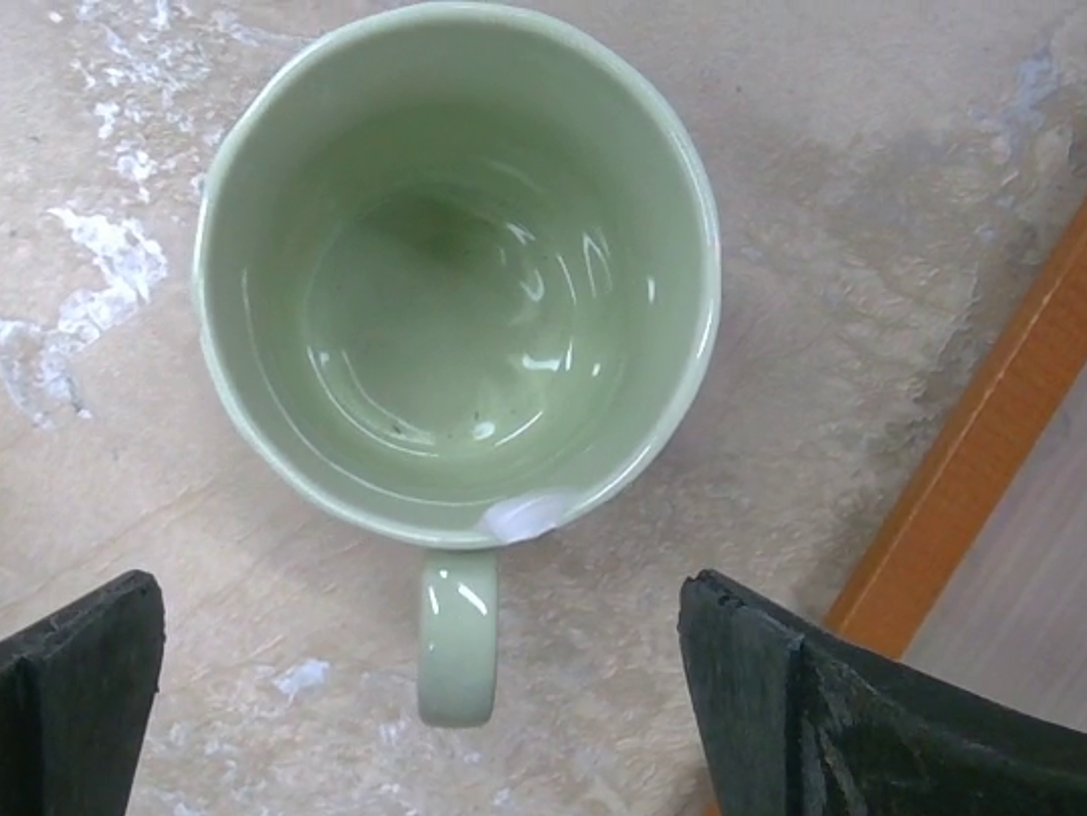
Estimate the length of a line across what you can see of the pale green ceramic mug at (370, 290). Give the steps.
True size ≈ 8.4 cm
Opposite edges: (206, 184), (643, 467)
Size in pixels = sqrt((643 - 206)^2 + (467 - 184)^2) = 521 px
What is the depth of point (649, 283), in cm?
16.8
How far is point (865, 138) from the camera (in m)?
0.236
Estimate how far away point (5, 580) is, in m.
0.241
